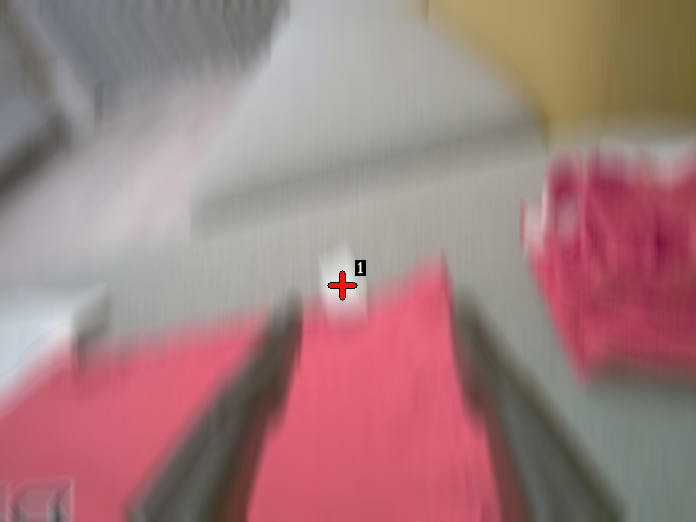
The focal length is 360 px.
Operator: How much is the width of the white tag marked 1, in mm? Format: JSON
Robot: {"value_mm": 26}
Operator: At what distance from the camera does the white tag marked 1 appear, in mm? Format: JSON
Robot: {"value_mm": 254}
